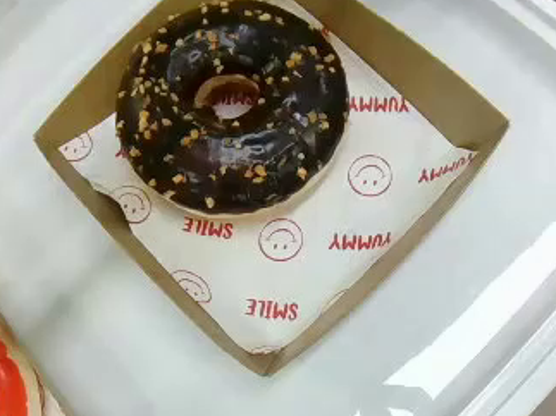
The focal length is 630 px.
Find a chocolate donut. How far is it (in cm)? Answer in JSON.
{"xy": [217, 165], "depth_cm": 22.4}
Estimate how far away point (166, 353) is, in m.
0.251
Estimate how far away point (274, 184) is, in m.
0.224
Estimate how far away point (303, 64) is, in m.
0.225
